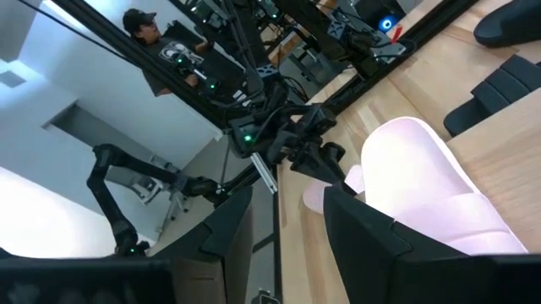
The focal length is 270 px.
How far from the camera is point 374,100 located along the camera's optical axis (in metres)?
0.64

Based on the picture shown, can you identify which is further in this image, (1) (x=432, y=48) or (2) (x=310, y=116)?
(1) (x=432, y=48)

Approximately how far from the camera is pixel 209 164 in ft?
14.14

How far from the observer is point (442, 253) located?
2.39 inches

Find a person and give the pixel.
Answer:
(161, 42)

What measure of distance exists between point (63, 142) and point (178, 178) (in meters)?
3.90

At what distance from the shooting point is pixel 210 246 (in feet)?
0.20

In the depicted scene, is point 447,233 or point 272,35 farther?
point 272,35

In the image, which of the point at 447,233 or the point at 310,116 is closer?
the point at 447,233

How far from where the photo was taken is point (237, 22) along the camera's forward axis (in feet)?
1.64

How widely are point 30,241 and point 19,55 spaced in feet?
8.86

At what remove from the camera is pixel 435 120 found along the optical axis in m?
0.47

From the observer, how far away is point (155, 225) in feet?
12.89

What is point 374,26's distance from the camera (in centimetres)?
188.9

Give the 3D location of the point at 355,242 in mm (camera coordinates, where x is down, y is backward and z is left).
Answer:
(27, -79, -25)

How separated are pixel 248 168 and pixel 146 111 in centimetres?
417.1

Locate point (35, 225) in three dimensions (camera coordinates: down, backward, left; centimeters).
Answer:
(86.3, -314.1, 269.6)

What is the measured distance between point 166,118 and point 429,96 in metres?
4.59
